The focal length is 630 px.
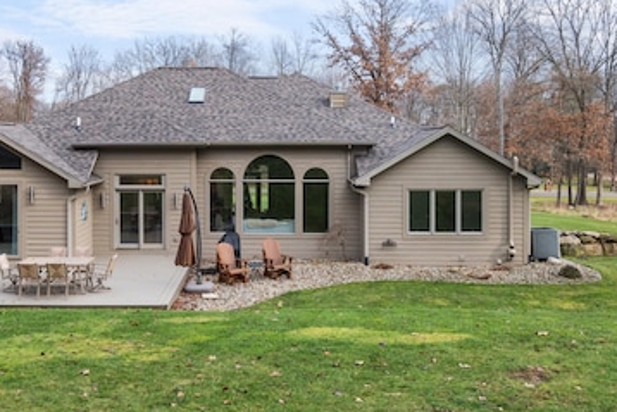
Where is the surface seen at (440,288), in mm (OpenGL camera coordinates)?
(3052, -1922, -15699)

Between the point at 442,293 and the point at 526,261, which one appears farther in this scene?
the point at 526,261

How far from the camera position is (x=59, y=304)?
1144 centimetres

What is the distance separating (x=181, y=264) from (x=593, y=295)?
9548mm

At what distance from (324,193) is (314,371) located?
1205cm

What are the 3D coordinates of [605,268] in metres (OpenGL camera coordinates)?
(8.14, -1.65, -18.96)

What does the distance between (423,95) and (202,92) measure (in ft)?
91.5

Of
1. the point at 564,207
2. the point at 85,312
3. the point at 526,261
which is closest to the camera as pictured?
the point at 85,312

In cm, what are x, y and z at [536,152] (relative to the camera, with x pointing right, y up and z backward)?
(1372, 337, -4043)

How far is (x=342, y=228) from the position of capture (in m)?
18.9

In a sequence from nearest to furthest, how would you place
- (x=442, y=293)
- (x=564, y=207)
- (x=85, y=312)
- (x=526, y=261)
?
(x=85, y=312) → (x=442, y=293) → (x=526, y=261) → (x=564, y=207)

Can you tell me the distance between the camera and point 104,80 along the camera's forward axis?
170 ft

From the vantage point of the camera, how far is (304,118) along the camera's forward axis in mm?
19826

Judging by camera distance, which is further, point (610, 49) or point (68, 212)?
point (610, 49)

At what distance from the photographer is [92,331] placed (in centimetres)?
864

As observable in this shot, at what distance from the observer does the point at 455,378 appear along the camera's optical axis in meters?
7.06

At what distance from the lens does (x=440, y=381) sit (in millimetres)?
6910

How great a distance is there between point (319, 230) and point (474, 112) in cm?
3414

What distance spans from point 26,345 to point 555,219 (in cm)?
2690

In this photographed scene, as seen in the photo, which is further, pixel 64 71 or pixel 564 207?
pixel 64 71

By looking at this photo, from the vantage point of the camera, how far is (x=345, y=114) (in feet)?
67.1

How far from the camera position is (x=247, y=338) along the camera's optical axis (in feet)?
27.6

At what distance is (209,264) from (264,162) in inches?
135
